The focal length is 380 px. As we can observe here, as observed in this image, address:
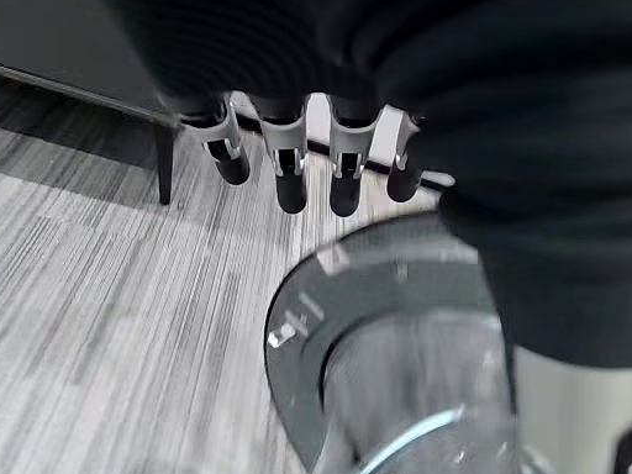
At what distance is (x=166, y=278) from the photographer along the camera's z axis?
0.775m

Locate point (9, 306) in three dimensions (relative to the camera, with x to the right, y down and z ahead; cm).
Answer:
(-51.7, 11.9, 65.6)

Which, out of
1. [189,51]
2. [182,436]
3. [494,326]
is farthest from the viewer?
[182,436]

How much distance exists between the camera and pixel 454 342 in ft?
0.834

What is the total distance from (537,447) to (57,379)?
723mm

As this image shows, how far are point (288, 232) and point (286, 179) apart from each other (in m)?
0.771

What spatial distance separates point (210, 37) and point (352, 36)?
2.8cm

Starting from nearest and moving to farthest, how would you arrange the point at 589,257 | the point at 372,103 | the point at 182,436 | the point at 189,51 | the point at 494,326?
the point at 589,257 < the point at 189,51 < the point at 372,103 < the point at 494,326 < the point at 182,436

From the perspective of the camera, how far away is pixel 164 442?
0.589 meters

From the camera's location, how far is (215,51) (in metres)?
0.078

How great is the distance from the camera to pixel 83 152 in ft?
2.966

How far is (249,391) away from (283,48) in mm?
690

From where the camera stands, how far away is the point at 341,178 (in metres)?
0.174

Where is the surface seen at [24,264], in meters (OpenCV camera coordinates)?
(-0.528, 0.052, 0.709)

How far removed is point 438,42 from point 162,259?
2.689ft

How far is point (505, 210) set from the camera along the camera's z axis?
0.062 meters

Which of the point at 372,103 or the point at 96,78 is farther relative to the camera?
the point at 96,78

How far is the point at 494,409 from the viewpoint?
25.2 centimetres

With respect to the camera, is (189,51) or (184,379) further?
(184,379)

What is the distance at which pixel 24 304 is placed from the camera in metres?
0.664

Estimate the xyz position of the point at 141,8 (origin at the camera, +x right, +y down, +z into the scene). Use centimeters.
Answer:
(-3.0, -3.9, 7.1)

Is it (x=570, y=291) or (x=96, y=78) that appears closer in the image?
(x=570, y=291)
